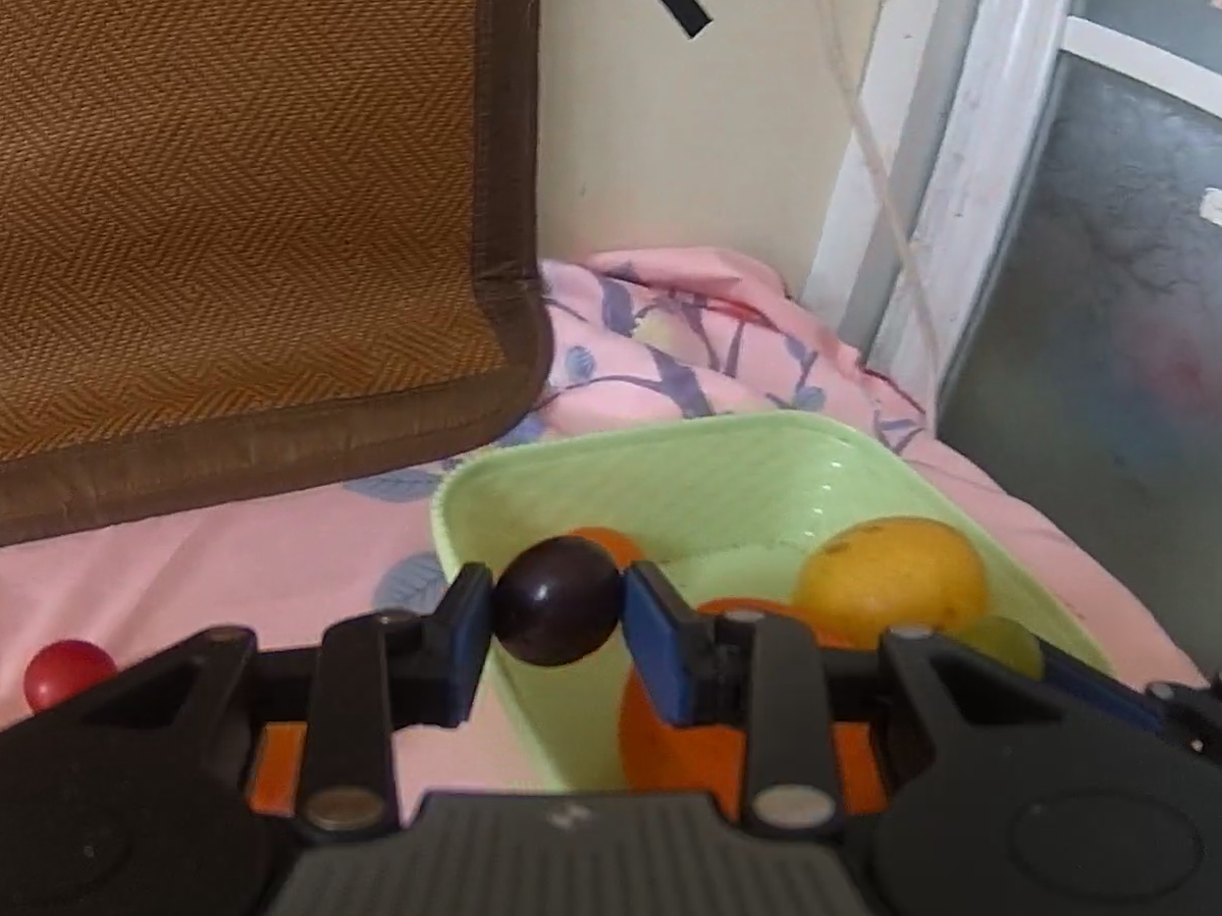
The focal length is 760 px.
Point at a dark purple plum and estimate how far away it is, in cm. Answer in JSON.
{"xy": [559, 597], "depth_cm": 13.8}
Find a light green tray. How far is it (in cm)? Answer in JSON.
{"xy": [729, 501], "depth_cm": 27.2}
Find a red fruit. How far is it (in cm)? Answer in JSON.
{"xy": [71, 666], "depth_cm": 16.2}
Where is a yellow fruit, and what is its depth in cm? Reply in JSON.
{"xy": [887, 570], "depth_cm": 19.8}
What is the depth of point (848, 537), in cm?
21.6
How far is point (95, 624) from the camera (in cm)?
20.1
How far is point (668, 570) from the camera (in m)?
0.266
